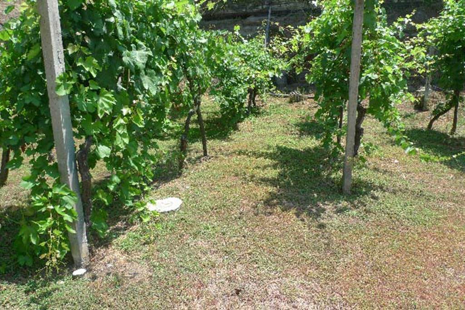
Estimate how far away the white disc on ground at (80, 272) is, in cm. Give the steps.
Edges: (72, 274), (87, 270)
Real span ≈ 12.6 cm
Span in pixels = √((87 − 72)² + (274 − 270)²) = 16 px
Focal length ≈ 420 px
Depth = focal length × real span ÷ span in pixels = 420 × 12.6 ÷ 16 = 330.8 cm
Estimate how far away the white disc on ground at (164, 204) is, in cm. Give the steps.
Edges: (147, 208), (182, 202)
Real span ≈ 39.9 cm
Span in pixels = √((182 − 147)² + (208 − 202)²) = 36 px
Depth = focal length × real span ÷ span in pixels = 420 × 39.9 ÷ 36 = 465.5 cm
